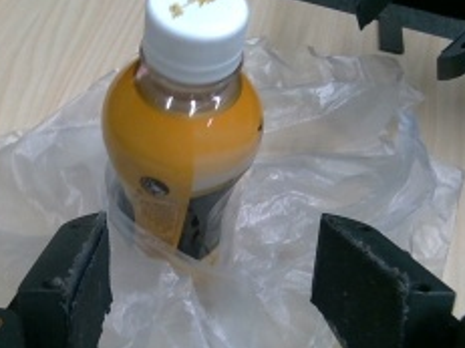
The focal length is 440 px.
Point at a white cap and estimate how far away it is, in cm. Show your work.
Pixel: (198, 11)
Edges: (146, 24), (244, 37)
Size in the image = sqrt((244 - 146)^2 + (37 - 24)^2) = 99 px
Actual size: about 2.8 cm
Distance from the camera = focal length * actual size / size in the image = 440 * 2.8 / 99 = 12.4 cm
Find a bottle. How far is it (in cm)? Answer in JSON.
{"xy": [182, 115], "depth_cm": 13.9}
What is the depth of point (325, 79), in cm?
31.6
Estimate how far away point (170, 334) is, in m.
0.164
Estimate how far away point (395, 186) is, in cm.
20.5
